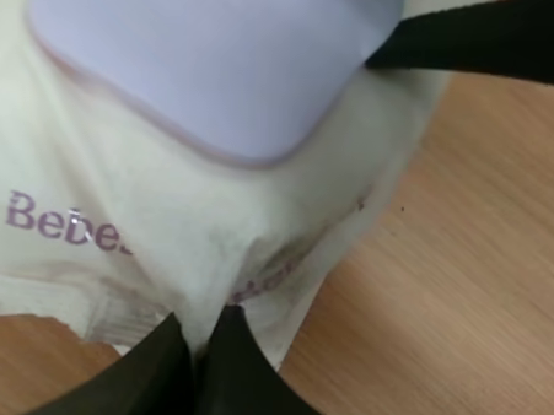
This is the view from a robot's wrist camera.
camera-to-pack at pixel (46, 205) distance: 9.8 centimetres
distance from camera to the flat lilac lid at pixel (230, 20): 10.6 centimetres
point (87, 124) depth from viewpoint: 9.5 centimetres
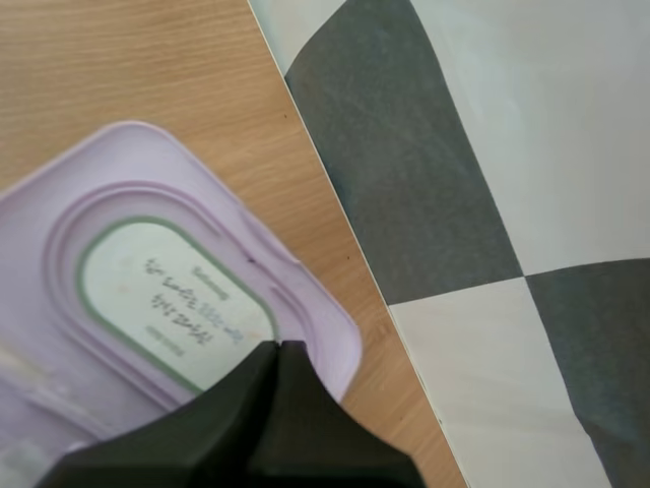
camera-to-raised lilac lid at pixel (152, 284) distance: 16.0 centimetres
distance from camera to point (628, 308): 14.1 centimetres
point (131, 289) depth from viewpoint: 15.5 centimetres
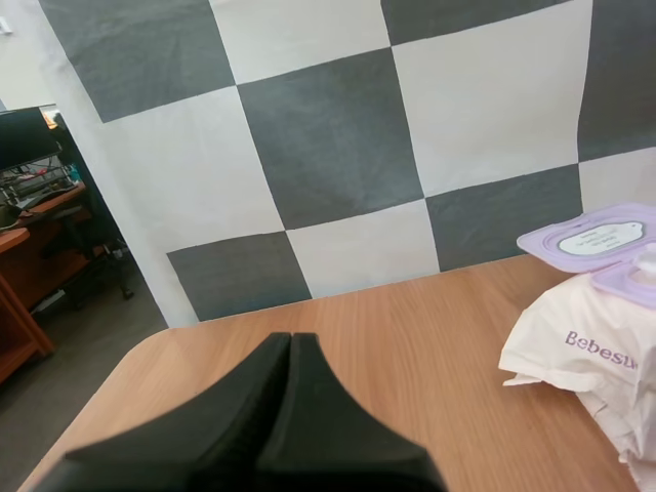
camera-to-pack at pixel (601, 354) distance: 22.0 centimetres
distance from camera to point (252, 387): 8.0 centimetres
point (578, 413) depth from viewpoint: 24.9 centimetres
